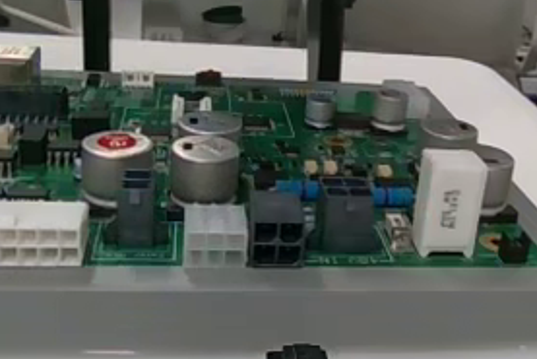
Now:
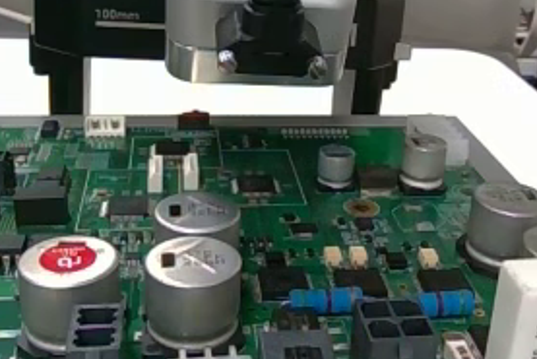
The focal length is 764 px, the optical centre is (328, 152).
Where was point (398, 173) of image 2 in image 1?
[369, 120]
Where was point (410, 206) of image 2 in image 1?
[376, 142]
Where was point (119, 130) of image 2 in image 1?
[148, 83]
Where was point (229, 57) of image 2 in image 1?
moved
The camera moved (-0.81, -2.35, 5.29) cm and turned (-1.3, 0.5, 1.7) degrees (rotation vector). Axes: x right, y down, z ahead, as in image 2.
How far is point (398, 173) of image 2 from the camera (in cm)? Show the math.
Match in image 1: (369, 120)
Lens distortion: small
Corrected for the turn = (369, 120) rotated by (1.3, -0.5, -1.7) degrees = (361, 102)
Shift in y = 102 − 173 = -71 px
Pixels from centre = 102 − 152 = -50 px
Depth = (focal length × move down − pixels from centre × move ahead) ÷ shift = (764 × (-2.35) − (-50) × 5.29) ÷ (-71) = (-1795.4 − (-264.5)) ÷ (-71) = -1530.9 ÷ (-71) = 21.6 cm
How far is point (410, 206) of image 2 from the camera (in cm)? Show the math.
Match in image 1: (376, 142)
Lens distortion: small
Corrected for the turn = (376, 142) rotated by (1.3, -0.5, -1.7) degrees = (369, 123)
Shift in y = 123 − 206 = -83 px
Pixels from centre = 123 − 152 = -29 px
Depth = (focal length × move down − pixels from centre × move ahead) ÷ shift = (764 × (-2.35) − (-29) × 5.29) ÷ (-83) = (-1795.4 − (-153.41)) ÷ (-83) = -1641.99 ÷ (-83) = 19.8 cm
